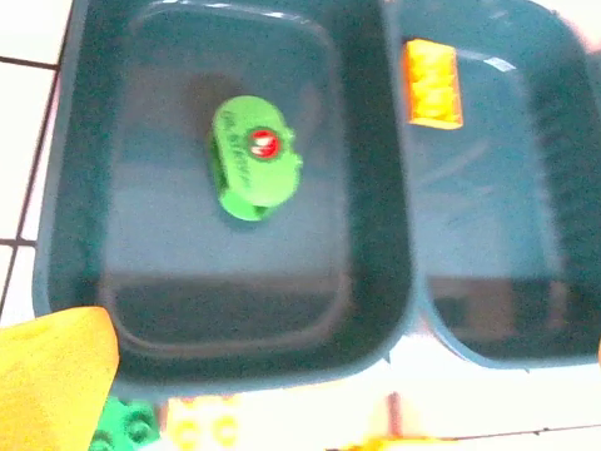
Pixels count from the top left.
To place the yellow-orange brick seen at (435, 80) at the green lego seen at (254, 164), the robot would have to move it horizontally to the left in the image.
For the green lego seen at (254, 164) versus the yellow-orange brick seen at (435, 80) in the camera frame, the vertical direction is down.
